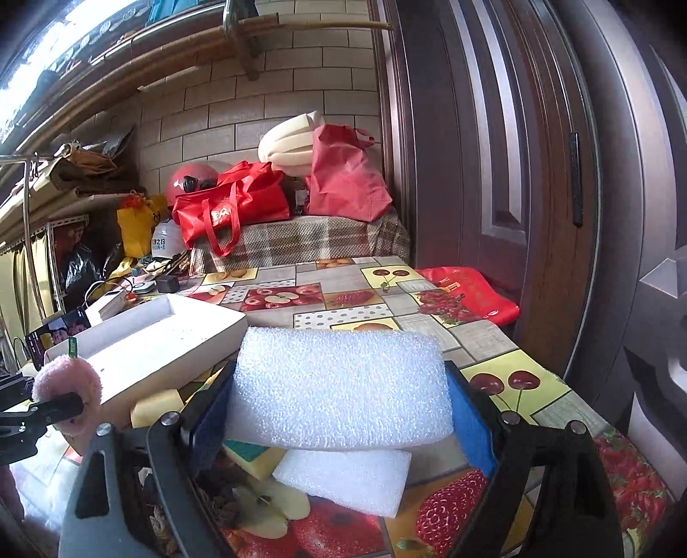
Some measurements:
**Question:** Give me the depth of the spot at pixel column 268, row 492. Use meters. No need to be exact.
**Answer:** About 0.15 m.

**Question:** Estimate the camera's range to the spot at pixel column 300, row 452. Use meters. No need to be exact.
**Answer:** About 0.16 m.

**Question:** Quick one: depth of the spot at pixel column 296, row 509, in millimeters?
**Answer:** About 134 mm.

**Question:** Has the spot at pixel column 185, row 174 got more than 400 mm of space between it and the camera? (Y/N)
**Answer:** Y.

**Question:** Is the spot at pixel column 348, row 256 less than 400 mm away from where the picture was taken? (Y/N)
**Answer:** N.

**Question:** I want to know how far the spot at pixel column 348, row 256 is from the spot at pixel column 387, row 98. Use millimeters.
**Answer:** About 650 mm.

